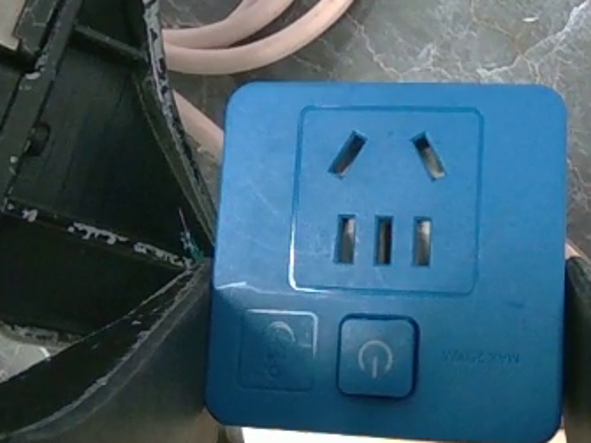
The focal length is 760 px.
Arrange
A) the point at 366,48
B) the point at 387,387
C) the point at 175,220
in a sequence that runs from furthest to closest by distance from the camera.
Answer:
the point at 366,48
the point at 175,220
the point at 387,387

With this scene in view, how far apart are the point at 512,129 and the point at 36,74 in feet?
0.286

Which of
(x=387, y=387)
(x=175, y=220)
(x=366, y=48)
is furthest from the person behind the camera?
(x=366, y=48)

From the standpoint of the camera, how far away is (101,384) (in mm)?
91

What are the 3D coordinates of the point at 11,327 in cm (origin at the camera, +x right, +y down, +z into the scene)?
(-5.6, 2.1, 16.1)

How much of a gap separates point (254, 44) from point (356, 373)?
13.2cm

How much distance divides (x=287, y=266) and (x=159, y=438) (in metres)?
0.034

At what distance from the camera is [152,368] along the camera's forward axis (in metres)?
0.103

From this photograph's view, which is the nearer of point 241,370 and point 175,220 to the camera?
point 241,370

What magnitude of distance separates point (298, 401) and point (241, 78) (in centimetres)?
13.5

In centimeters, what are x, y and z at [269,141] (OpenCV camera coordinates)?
(-0.4, -1.4, 12.9)

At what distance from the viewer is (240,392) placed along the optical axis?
0.128 metres

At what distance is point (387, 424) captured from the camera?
0.400 feet

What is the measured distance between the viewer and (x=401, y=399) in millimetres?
121

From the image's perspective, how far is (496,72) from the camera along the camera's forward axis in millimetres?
211

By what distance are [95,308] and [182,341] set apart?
60 millimetres

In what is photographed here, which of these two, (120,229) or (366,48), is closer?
(120,229)

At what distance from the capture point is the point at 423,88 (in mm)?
123

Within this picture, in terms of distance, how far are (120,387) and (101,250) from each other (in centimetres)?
8.0

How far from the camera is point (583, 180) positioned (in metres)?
0.202

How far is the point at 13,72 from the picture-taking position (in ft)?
0.476

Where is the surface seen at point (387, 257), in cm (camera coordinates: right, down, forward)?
(1.5, 0.6, 12.4)
